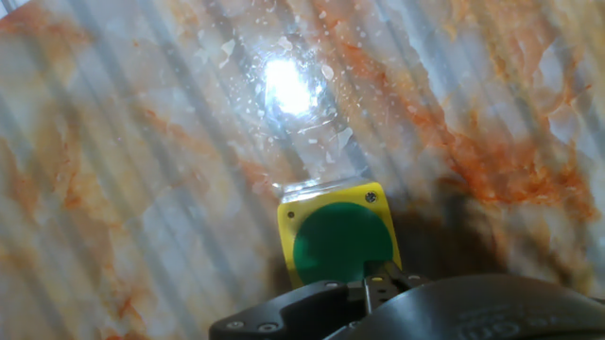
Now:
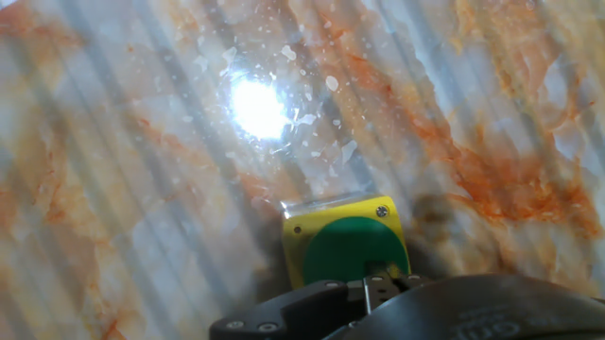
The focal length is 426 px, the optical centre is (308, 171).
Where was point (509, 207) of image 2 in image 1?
[503, 190]
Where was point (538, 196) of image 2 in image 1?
[532, 180]
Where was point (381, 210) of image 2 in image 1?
[370, 195]
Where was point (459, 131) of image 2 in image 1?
[454, 117]
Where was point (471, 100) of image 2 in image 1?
[465, 86]
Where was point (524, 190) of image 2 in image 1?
[518, 174]
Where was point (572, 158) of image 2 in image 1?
[567, 141]
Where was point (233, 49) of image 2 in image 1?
[232, 41]
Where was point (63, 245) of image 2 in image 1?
[80, 228]
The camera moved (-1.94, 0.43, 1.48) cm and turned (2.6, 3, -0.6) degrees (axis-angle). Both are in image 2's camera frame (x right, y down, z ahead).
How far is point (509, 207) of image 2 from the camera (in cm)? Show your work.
Same point in image 1: (503, 190)
Lens distortion: small
With the camera's turn undone = (503, 190) rotated by (-2.6, -3, 0.6) degrees = (477, 211)
Shift in x = 477 − 509 = -32 px
Pixels from centre = 477 − 308 = 169 px
Depth = (focal length × move right − pixels from centre × move ahead) / shift = (426 × (-1.94) − 169 × 1.48) / (-32) = (-826.44 − 250.12) / (-32) = -1076.56 / (-32) = 33.6 cm
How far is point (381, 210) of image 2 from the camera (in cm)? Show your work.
Same point in image 1: (370, 195)
Lens distortion: small
With the camera's turn undone = (370, 195) rotated by (-2.6, -3, 0.6) degrees = (347, 215)
Shift in x = 347 − 381 = -34 px
Pixels from centre = 347 − 308 = 39 px
Depth = (focal length × move right − pixels from centre × move ahead) / shift = (426 × (-1.94) − 39 × 1.48) / (-34) = (-826.44 − 57.72) / (-34) = -884.16 / (-34) = 26.0 cm
